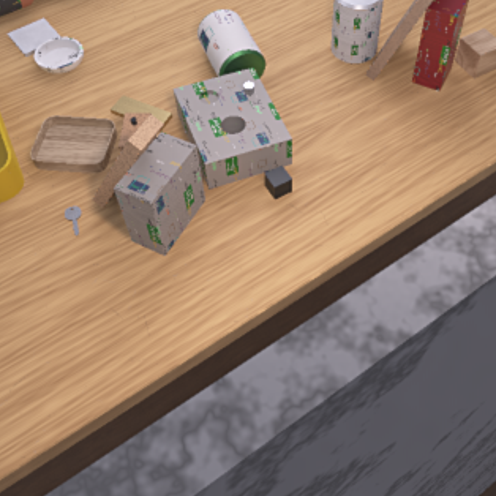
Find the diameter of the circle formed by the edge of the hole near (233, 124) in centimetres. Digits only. 3
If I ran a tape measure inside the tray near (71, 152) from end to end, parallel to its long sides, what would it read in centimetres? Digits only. 10
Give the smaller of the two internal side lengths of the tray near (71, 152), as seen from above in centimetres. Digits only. 8
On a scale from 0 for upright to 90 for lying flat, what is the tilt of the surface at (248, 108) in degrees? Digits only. 90
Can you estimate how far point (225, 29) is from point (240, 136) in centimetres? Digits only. 20
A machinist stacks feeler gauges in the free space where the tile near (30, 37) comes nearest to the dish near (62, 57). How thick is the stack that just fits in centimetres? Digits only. 1
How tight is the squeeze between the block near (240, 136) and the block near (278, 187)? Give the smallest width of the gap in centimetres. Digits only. 2
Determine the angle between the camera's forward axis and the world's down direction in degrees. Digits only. 33
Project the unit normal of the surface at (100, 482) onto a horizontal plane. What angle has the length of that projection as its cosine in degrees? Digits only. 90
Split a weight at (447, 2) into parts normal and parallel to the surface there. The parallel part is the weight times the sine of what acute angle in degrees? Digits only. 0
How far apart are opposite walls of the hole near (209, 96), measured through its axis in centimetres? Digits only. 3
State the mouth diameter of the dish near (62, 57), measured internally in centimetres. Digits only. 7
